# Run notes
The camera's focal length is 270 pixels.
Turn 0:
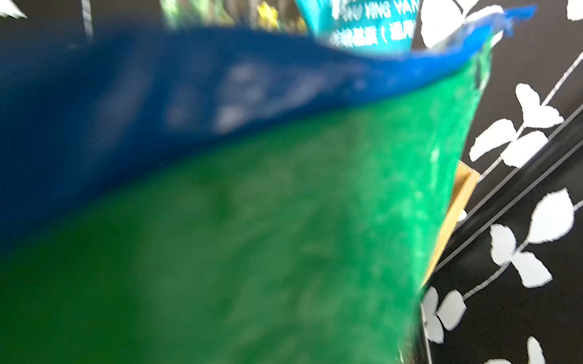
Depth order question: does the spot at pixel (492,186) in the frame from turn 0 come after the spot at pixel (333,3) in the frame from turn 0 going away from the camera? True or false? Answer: true
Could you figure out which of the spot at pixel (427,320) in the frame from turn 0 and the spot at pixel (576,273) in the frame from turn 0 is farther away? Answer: spot at pixel (427,320) in the frame from turn 0
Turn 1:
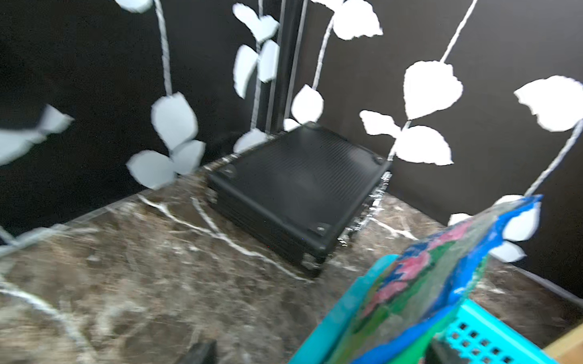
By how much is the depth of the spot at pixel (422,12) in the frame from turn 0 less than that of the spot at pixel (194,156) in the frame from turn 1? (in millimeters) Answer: 107
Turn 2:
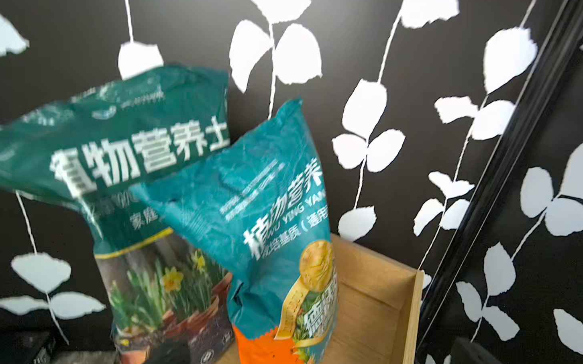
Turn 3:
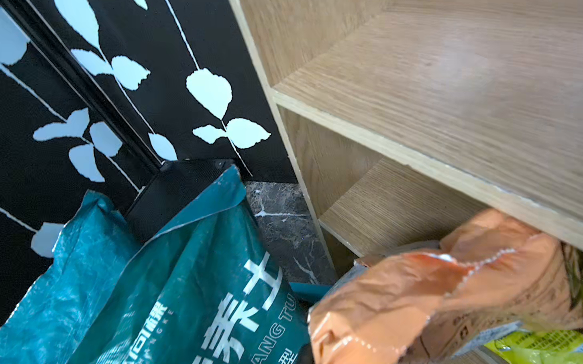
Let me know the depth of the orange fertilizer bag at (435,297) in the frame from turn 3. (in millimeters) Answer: 77
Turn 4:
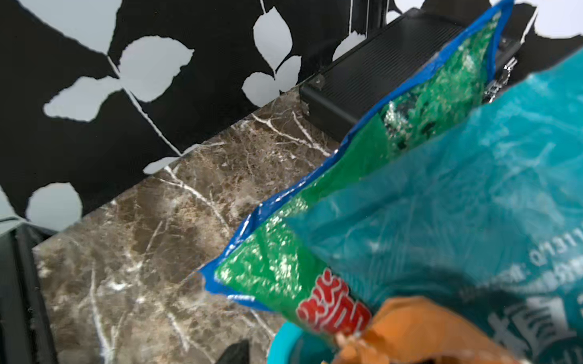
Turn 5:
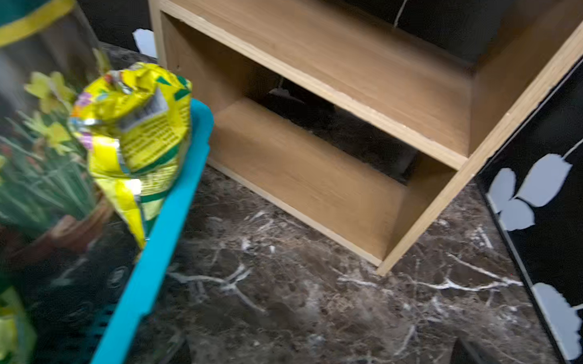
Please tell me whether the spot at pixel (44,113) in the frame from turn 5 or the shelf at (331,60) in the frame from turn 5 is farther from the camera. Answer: shelf at (331,60) in the frame from turn 5
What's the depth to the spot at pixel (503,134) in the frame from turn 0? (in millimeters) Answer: 497
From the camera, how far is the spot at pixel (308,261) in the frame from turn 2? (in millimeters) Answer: 285
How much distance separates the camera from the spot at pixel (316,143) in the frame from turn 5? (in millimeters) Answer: 431
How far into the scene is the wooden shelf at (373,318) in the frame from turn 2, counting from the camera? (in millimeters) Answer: 411
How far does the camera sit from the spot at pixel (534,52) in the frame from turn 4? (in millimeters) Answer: 398
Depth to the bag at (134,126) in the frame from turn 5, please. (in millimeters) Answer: 167
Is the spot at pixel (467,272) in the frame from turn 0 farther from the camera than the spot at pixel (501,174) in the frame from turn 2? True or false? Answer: true
